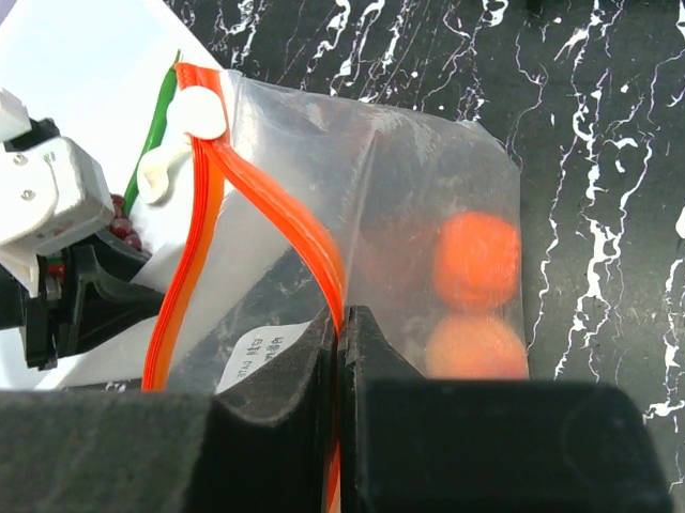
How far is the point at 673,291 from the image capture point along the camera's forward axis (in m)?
0.329

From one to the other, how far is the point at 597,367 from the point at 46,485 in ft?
1.260

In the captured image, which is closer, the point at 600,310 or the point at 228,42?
the point at 600,310

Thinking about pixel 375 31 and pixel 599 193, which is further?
pixel 375 31

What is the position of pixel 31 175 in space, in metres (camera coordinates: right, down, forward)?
(-0.137, -0.036, 0.211)

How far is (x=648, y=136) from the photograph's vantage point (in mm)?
356

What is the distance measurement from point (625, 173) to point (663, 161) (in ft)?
0.090

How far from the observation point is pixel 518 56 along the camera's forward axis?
0.414 metres

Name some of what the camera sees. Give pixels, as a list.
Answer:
- zip-top bag [393, 192]

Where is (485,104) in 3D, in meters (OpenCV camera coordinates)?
(0.131, -0.140, 0.419)

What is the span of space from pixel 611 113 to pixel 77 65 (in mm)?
574

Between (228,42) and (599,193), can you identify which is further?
(228,42)

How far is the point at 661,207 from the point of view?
0.343 metres

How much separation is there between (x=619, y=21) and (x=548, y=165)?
136mm

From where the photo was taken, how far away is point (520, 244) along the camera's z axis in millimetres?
381

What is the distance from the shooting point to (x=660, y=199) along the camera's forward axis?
344 mm

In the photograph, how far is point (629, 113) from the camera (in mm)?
364

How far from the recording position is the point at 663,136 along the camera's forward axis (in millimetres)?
351
